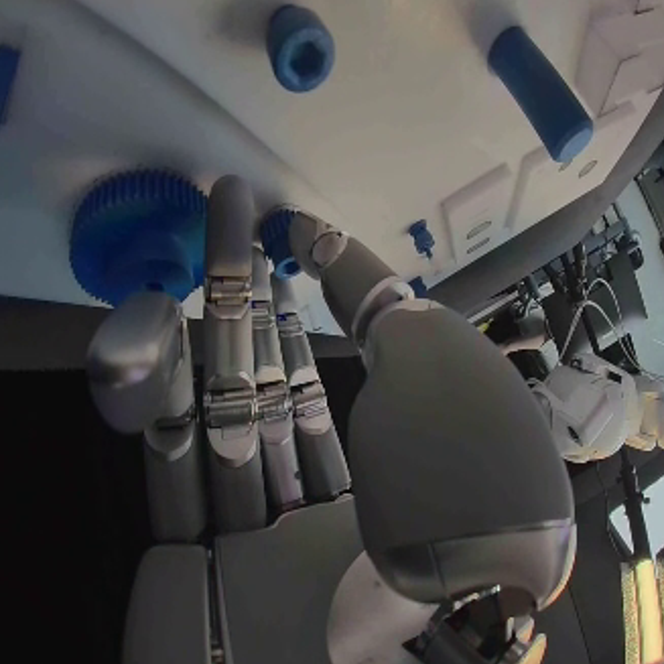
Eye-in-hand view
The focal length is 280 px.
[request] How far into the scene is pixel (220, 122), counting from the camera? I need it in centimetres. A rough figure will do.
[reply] About 7 centimetres.
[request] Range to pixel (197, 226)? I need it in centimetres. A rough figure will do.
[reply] About 9 centimetres.
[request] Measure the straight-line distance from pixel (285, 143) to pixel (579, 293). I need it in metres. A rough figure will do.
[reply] About 0.93 metres.
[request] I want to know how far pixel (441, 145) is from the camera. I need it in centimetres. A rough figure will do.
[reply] About 11 centimetres.
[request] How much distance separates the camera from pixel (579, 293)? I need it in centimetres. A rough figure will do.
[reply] About 61 centimetres.
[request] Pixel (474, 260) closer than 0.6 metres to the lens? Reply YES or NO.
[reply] YES.
